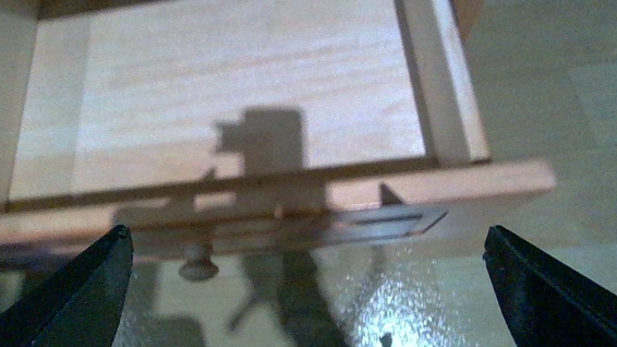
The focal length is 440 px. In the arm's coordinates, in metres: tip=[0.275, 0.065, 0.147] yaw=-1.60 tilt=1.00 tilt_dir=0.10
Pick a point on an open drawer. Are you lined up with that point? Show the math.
Open drawer: at (435, 95)
Where the gripper would land, going straight down: (350, 338)
Offset right in the picture ≈ 0.072 m
Offset up in the picture ≈ 0.137 m
Picture right, in the arm's axes = (cos(yaw), sin(yaw)) = (cos(-1.60), sin(-1.60)) = (-0.029, -1.000)
Picture up, in the arm's axes = (-sin(yaw), cos(yaw)) = (1.000, -0.029)
Move = offset right × picture right + offset up × picture up = 0.072 × (-0.029, -1.000) + 0.137 × (1.000, -0.029) = (0.135, -0.076) m
Goal = tip + move = (0.275, 0.065) + (0.135, -0.076) = (0.410, -0.011) m
Distance to move = √(0.135² + (-0.076)²) = 0.155 m
Lined up (within 0.02 m)? 0.155 ≥ 0.02, so no
